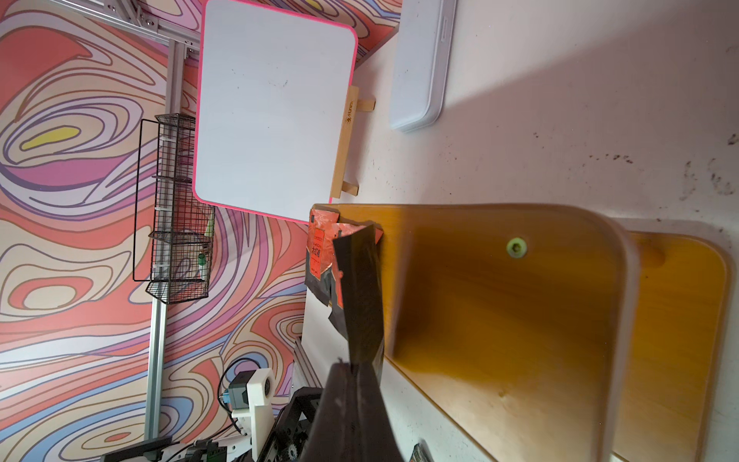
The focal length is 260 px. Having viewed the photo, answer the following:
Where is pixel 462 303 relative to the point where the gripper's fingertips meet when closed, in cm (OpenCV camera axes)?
(5.0, -1.8, 2.8)

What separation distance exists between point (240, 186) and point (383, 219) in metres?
0.42

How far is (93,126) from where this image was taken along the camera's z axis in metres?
0.57

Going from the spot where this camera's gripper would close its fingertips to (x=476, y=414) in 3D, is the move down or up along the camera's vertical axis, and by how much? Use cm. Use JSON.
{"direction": "down", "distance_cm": 2.5}

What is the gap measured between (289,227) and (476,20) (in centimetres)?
63.4

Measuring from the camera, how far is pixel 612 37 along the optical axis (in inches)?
7.66

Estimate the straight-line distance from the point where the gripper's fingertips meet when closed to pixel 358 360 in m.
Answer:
0.006

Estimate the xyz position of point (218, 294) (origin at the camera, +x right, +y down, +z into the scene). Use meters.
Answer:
(-0.389, 0.167, 0.725)

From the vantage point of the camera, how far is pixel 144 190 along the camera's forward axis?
623mm

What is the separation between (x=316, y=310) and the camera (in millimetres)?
700

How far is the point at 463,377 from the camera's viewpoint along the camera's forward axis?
0.12 metres

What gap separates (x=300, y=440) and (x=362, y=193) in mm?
388

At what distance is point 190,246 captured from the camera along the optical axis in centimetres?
64.9

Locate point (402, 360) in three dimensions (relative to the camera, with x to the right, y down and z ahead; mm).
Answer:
(28, 75, 160)

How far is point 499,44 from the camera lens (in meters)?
0.28

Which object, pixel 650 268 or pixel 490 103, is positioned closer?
pixel 650 268

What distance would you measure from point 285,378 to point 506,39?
93.4 centimetres

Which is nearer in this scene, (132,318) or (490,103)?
(490,103)

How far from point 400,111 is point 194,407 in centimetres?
89.1

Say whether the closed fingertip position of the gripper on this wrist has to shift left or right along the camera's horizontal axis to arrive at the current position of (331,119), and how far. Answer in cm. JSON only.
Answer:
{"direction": "left", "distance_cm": 5.0}

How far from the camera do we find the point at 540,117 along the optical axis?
0.769 ft

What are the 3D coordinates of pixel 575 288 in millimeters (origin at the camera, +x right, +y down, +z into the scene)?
(72, 18, 84)

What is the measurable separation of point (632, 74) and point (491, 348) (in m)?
0.22

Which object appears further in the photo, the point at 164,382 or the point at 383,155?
the point at 164,382

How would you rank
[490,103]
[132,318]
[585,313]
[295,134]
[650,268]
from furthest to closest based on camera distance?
[132,318], [295,134], [490,103], [650,268], [585,313]

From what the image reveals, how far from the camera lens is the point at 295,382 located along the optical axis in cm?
80.8

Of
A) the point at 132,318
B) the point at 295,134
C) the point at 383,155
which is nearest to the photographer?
the point at 383,155
